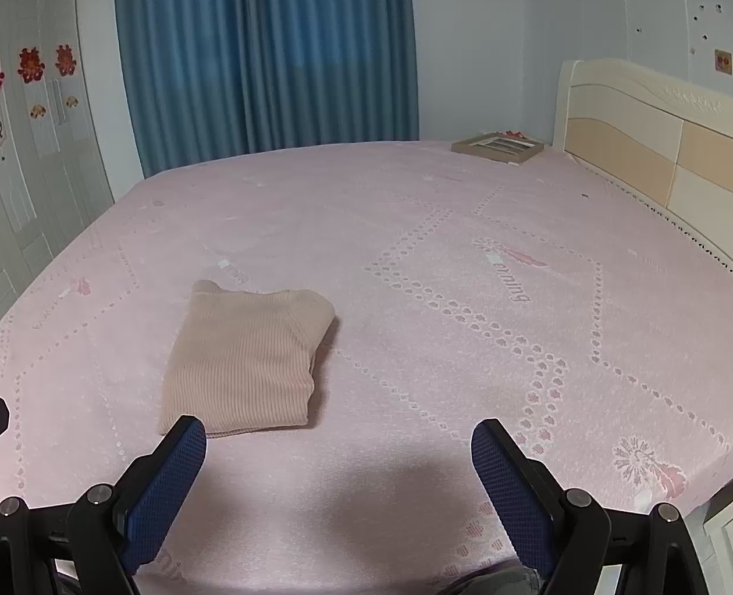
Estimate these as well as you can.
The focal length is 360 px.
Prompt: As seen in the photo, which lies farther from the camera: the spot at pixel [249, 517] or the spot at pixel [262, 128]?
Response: The spot at pixel [262, 128] lies farther out.

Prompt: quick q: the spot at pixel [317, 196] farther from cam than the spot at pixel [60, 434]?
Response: yes

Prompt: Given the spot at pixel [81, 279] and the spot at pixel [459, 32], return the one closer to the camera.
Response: Going with the spot at pixel [81, 279].

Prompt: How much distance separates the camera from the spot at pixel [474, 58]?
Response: The spot at pixel [474, 58] sits about 188.4 cm away.

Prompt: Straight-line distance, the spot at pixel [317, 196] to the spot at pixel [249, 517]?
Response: I'd say 88.3 cm.

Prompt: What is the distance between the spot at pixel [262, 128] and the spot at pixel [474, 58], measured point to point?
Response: Straight line: 144.5 cm.

